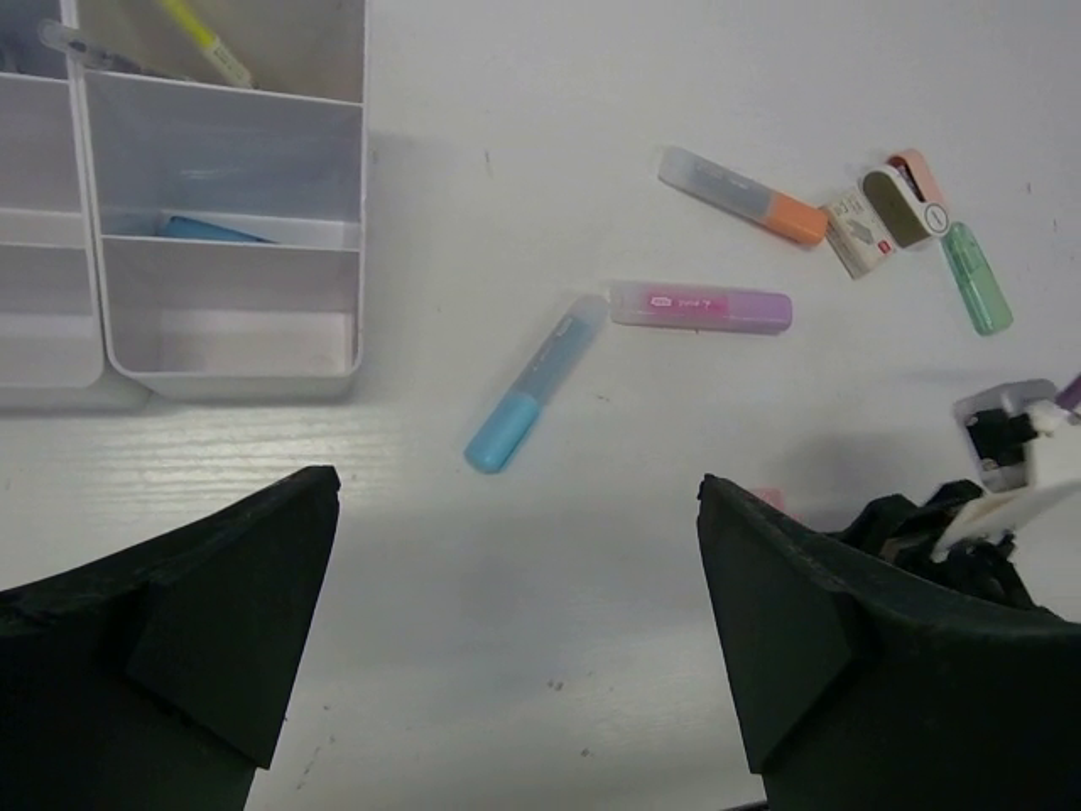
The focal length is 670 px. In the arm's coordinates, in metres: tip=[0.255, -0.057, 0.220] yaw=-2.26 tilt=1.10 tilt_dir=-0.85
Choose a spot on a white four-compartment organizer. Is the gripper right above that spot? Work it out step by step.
White four-compartment organizer: at (119, 311)
Going straight down, the gripper lands at: (410, 515)
Offset right in the image ~ -0.123 m
Offset up in the image ~ 0.072 m
Image right, in the arm's axes = (cos(yaw), sin(yaw)) = (cos(-2.26), sin(-2.26)) = (-0.636, -0.772)
Image up, in the arm's axes = (-sin(yaw), cos(yaw)) = (0.772, -0.636)
Move = offset right * image right + offset up * image up = -0.123 * (-0.636, -0.772) + 0.072 * (0.772, -0.636) = (0.134, 0.049) m
Target = tip + move = (0.255, -0.057) + (0.134, 0.049) = (0.389, -0.008) m
Length of the move = sqrt(0.134**2 + 0.049**2) = 0.143 m
Lined up (within 0.02 m)? 0.143 >= 0.02, so no
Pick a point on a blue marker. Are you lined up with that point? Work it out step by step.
Blue marker: at (504, 429)
Going straight down, the gripper lands at: (410, 515)
Offset right in the image ~ 0.045 m
Offset up in the image ~ 0.045 m
Image right, in the arm's axes = (cos(yaw), sin(yaw)) = (cos(-2.26), sin(-2.26)) = (-0.636, -0.772)
Image up, in the arm's axes = (-sin(yaw), cos(yaw)) = (0.772, -0.636)
Move = offset right * image right + offset up * image up = 0.045 * (-0.636, -0.772) + 0.045 * (0.772, -0.636) = (0.006, -0.063) m
Target = tip + move = (0.255, -0.057) + (0.006, -0.063) = (0.261, -0.120) m
Length of the move = sqrt(0.006**2 + (-0.063)**2) = 0.063 m
Lined up (within 0.02 m)? 0.063 >= 0.02, so no
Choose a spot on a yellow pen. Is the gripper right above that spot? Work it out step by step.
Yellow pen: at (223, 59)
Going straight down, the gripper lands at: (410, 515)
Offset right in the image ~ -0.093 m
Offset up in the image ~ 0.176 m
Image right, in the arm's axes = (cos(yaw), sin(yaw)) = (cos(-2.26), sin(-2.26)) = (-0.636, -0.772)
Image up, in the arm's axes = (-sin(yaw), cos(yaw)) = (0.772, -0.636)
Move = offset right * image right + offset up * image up = -0.093 * (-0.636, -0.772) + 0.176 * (0.772, -0.636) = (0.195, -0.040) m
Target = tip + move = (0.255, -0.057) + (0.195, -0.040) = (0.450, -0.097) m
Length of the move = sqrt(0.195**2 + (-0.040)**2) = 0.199 m
Lined up (within 0.02 m)? 0.199 >= 0.02, so no
